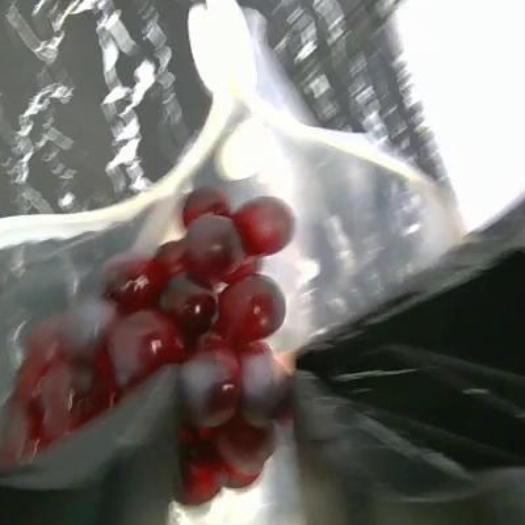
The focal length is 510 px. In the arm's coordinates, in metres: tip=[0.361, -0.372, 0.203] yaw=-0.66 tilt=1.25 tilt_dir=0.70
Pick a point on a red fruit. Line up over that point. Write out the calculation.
Red fruit: at (251, 306)
Where the gripper would land: (236, 384)
Error right in the picture ≈ -0.002 m
Error up in the picture ≈ 0.021 m
Picture right, in the arm's axes = (cos(yaw), sin(yaw)) = (cos(-0.66), sin(-0.66)) = (0.790, -0.613)
Picture up, in the arm's axes = (-sin(yaw), cos(yaw)) = (0.613, 0.790)
Move = error right × picture right + error up × picture up = -0.002 × (0.790, -0.613) + 0.021 × (0.613, 0.790) = (0.011, 0.018) m
Goal = tip + move = (0.361, -0.372) + (0.011, 0.018) = (0.372, -0.354) m
Distance to move = √(0.011² + 0.018²) = 0.021 m
Already lined up (within 0.02 m)? 0.021 ≥ 0.02, so no
